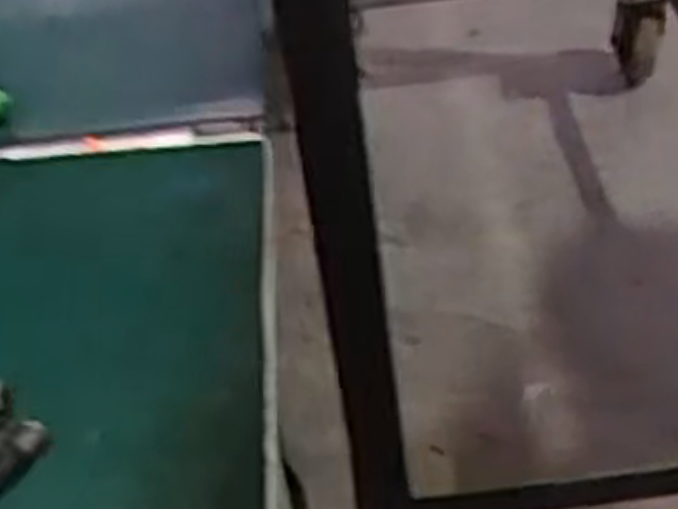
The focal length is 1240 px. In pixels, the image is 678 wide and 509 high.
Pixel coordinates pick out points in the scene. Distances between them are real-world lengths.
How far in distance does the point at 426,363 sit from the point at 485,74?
2.552 feet

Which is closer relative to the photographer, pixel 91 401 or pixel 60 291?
pixel 91 401

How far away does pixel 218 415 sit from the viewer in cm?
53.5

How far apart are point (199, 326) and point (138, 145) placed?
15.3cm

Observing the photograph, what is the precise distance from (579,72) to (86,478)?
69.37 inches

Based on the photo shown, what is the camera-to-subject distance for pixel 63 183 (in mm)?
659

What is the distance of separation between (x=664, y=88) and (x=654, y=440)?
2.113 feet

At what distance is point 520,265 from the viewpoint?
1.701 metres

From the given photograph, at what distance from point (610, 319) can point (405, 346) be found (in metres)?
0.285

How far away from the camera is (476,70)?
2.109m

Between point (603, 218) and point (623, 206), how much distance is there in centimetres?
3.3

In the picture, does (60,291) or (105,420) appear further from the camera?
(60,291)

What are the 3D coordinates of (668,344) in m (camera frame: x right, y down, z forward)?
(0.418, 0.114, 1.557)

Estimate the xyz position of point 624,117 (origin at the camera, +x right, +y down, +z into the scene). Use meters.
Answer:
(0.423, -0.202, 1.843)

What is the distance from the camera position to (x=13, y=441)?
1.667 ft

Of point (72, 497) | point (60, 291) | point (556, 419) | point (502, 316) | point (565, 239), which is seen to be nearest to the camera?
point (72, 497)

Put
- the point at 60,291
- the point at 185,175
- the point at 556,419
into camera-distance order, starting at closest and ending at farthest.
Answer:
the point at 60,291, the point at 185,175, the point at 556,419

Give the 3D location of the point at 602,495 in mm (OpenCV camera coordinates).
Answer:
(246, 225, 1136)

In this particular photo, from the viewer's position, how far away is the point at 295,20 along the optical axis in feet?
2.813

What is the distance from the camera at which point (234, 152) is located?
67.2 cm

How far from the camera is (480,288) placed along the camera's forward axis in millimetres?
1640

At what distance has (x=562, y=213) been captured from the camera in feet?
5.943

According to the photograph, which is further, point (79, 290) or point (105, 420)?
point (79, 290)
